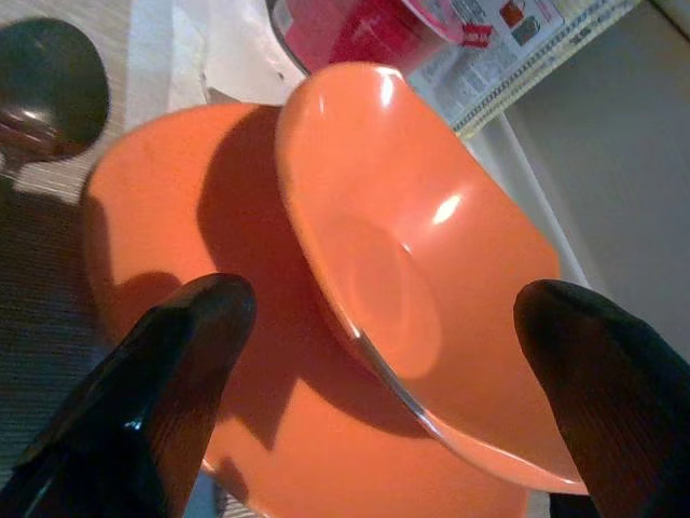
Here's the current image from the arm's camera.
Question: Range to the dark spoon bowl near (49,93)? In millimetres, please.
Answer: ~139mm.

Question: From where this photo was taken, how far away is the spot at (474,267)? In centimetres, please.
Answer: ~24.9cm.

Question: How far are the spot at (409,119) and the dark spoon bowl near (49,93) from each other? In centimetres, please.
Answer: ~15.0cm.

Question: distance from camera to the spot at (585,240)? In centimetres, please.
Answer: ~42.3cm.

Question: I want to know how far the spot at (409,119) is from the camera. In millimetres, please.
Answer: ~217mm.

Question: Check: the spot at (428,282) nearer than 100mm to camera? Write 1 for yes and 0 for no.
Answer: 0

